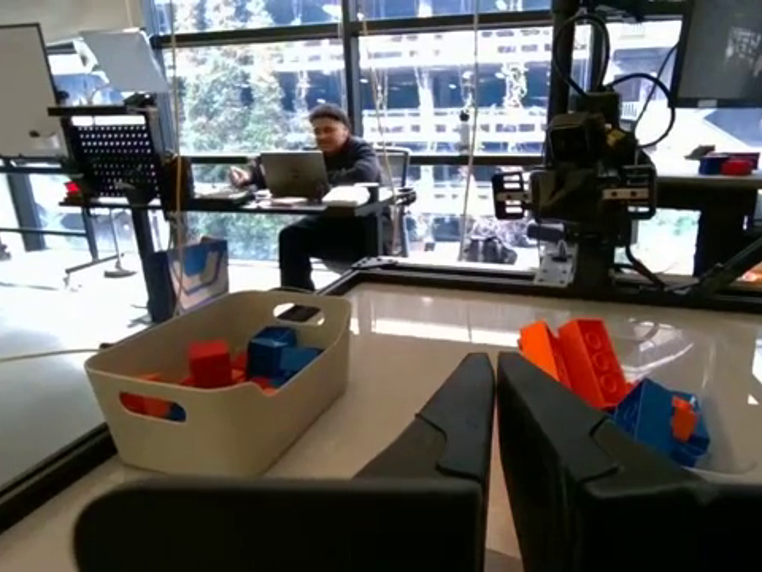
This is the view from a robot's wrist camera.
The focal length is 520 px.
How much length does the long red block seen at (602, 386) have (centimetres)?
6.1 cm
what's the real distance the orange block seen at (538, 342) to the long red block seen at (602, 386)
Give it in centimetres.
5.1 cm
